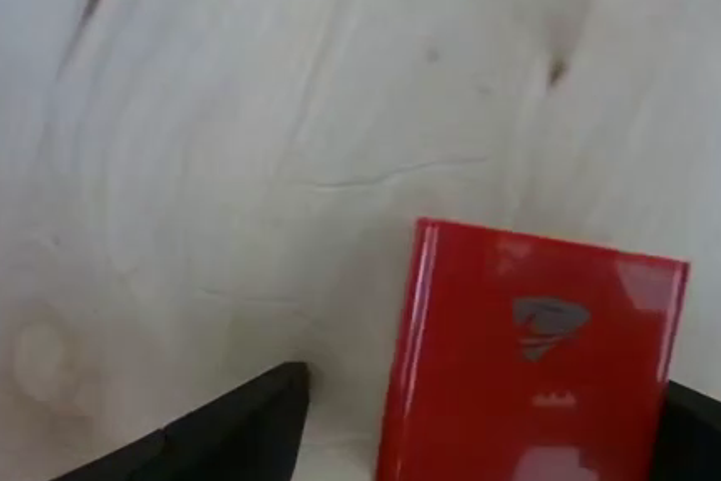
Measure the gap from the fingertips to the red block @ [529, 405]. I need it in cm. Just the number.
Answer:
2.5
